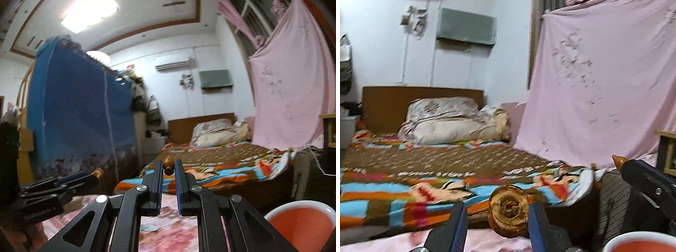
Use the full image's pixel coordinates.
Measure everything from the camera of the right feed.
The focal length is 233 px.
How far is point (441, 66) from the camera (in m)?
2.564
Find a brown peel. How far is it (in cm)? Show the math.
Location: (508, 215)
Edge pixels: (506, 237), (510, 185)
Span in the image = sqrt((510 - 506)**2 + (237 - 185)**2) = 52 px
Physical span ~ 2.9 cm
Distance from the camera = focal length * physical span / span in the image = 233 * 2.9 / 52 = 13.0 cm
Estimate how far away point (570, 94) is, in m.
1.609
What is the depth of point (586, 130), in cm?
148.0
